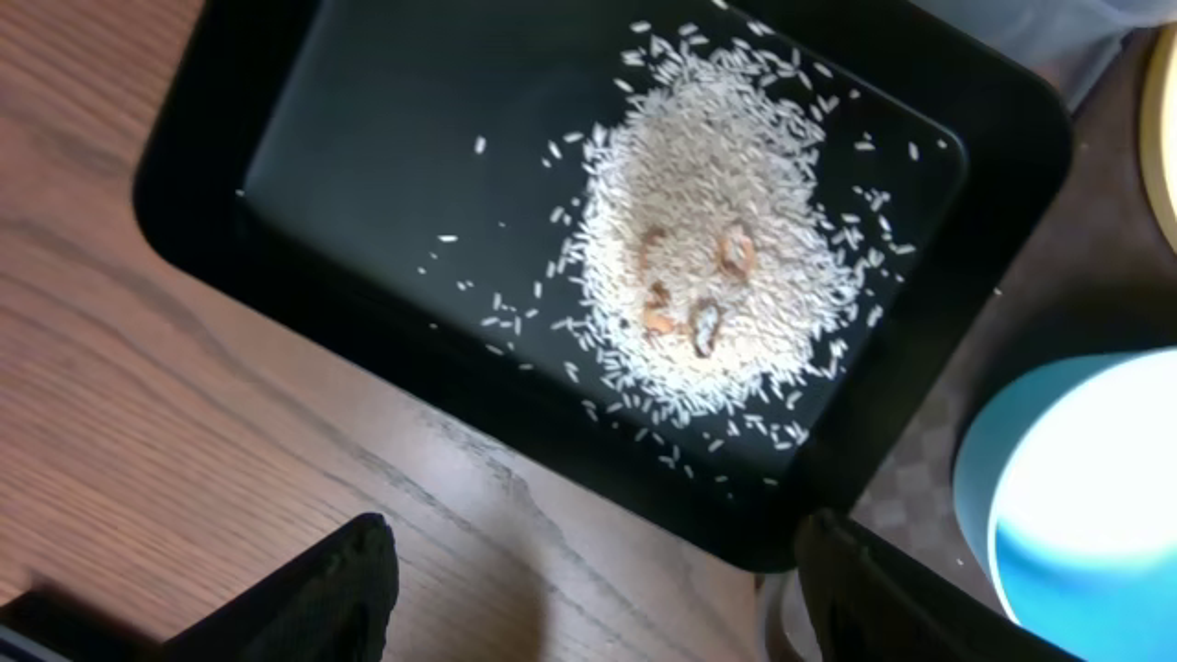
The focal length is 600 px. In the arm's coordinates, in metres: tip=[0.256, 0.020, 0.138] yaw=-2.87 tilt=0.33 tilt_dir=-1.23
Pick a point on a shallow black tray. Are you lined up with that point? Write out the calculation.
Shallow black tray: at (313, 173)
Spot straight below the gripper: (599, 370)
Offset right in the image ≈ -0.116 m
Offset up in the image ≈ 0.077 m
Image right, in the arm's axes = (cos(yaw), sin(yaw)) = (cos(-2.87), sin(-2.87)) = (-0.963, -0.268)
Image up, in the arm's axes = (-sin(yaw), cos(yaw)) = (0.268, -0.963)
Move = offset right × image right + offset up × image up = -0.116 × (-0.963, -0.268) + 0.077 × (0.268, -0.963) = (0.132, -0.043) m
New position = tip + move = (0.256, 0.020) + (0.132, -0.043) = (0.388, -0.023) m
Length of the move = √(0.132² + (-0.043)²) = 0.139 m
Lined up (within 0.02 m)? 0.139 ≥ 0.02, so no
